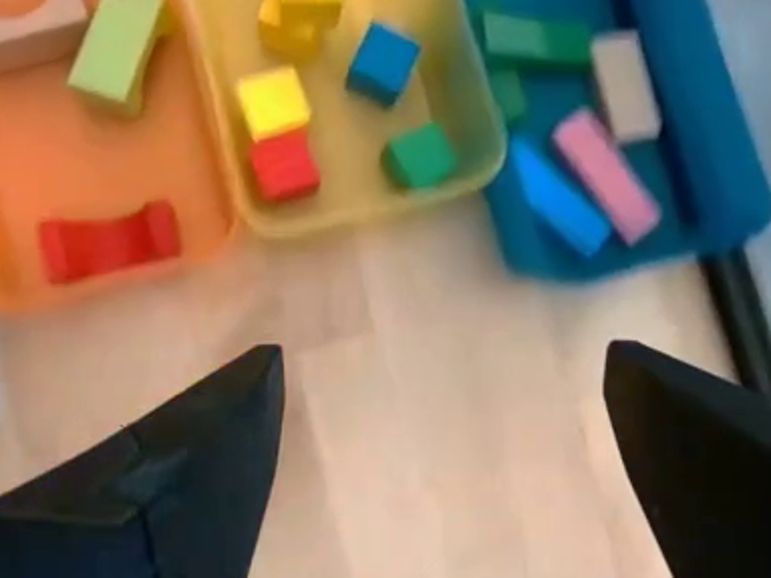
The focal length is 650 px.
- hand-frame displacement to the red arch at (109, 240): 0.146 metres left, 0.043 metres down, 0.217 metres forward
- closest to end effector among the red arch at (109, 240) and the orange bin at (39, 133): the red arch
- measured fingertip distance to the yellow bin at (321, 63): 0.295 metres
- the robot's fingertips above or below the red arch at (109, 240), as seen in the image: below
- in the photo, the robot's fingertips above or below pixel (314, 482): above
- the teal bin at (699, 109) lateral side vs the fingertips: right
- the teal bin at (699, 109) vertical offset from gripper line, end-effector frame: 0.016 metres up
